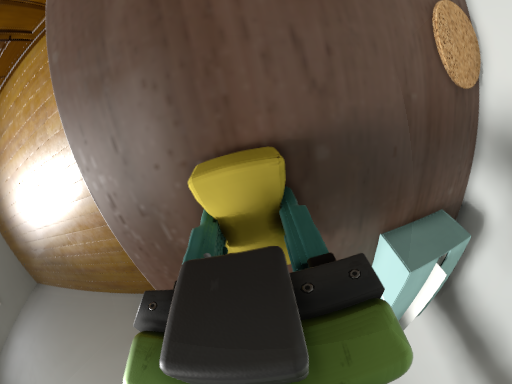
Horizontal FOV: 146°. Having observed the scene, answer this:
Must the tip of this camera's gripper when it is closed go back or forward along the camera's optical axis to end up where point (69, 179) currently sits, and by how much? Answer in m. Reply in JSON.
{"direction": "forward", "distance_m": 0.772}

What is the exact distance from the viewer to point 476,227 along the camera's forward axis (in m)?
0.158

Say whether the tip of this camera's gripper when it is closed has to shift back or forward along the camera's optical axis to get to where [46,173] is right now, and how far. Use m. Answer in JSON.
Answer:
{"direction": "forward", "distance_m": 0.725}

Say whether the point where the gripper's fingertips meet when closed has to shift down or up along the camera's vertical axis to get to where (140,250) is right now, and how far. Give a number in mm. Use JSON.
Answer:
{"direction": "down", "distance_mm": 46}

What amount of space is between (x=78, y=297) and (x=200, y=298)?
273.2cm

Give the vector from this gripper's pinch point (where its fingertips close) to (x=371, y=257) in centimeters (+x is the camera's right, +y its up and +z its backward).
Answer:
(14.4, -6.5, -4.8)

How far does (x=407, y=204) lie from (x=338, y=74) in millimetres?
153

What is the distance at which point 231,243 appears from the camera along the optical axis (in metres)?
0.143

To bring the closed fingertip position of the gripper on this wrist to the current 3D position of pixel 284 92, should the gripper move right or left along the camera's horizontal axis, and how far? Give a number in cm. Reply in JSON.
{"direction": "right", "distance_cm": 2.3}

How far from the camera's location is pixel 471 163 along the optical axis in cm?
15.4

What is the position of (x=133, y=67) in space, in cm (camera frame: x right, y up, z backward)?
(-8.5, 8.7, -10.2)

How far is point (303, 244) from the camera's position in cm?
9.3

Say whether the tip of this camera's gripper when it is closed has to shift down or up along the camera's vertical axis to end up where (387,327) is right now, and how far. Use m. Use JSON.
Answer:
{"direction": "down", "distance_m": 0.025}

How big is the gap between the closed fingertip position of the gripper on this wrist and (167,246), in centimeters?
9.1

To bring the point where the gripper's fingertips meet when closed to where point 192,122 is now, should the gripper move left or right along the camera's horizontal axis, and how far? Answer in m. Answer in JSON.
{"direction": "left", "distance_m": 0.039}

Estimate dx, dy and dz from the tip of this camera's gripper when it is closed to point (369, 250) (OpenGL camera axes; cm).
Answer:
(13.5, -5.3, -4.1)

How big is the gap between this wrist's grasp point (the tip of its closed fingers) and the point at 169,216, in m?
0.070

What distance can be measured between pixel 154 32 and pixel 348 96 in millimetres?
143

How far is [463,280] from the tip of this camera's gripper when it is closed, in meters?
0.366

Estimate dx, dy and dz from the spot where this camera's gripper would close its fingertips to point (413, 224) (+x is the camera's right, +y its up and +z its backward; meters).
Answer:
(0.189, -0.024, -0.024)
